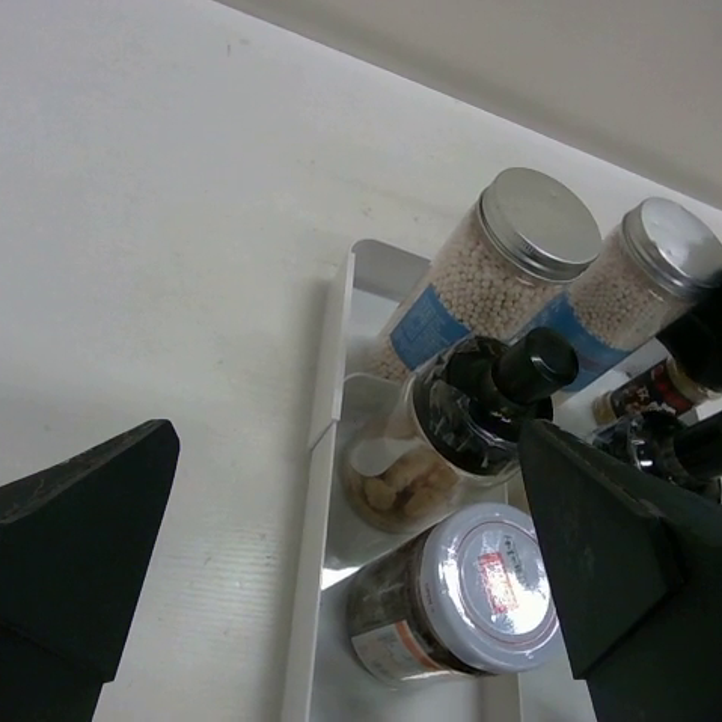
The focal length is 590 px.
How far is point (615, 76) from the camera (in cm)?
59.7
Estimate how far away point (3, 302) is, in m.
0.303
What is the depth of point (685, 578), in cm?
7.3
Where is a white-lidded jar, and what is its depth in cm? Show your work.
Location: (475, 587)
Edges: (429, 531), (465, 673)
Span in the image = √((465 − 429)² + (673 − 531)²) = 146 px
Actual span ≈ 5.2 cm
Depth = focal length × actual span / span in the image = 590 × 5.2 / 146 = 21.0 cm
